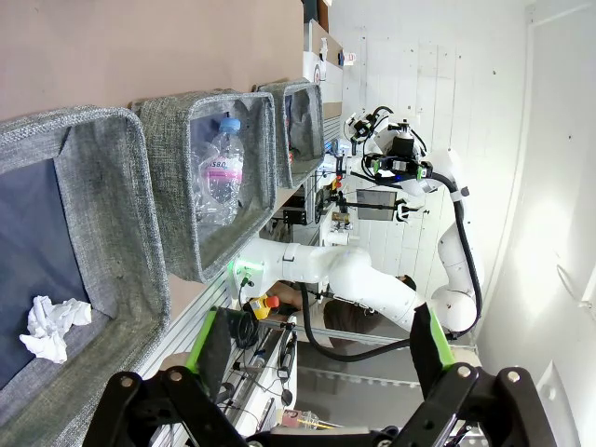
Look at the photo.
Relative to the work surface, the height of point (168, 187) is 5.1 cm.
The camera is 27.6 cm above the work surface.
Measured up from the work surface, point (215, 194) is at 4.0 cm.
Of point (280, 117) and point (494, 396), point (494, 396) is higher.
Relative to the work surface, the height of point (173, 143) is 6.4 cm.
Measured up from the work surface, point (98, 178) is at 2.2 cm.
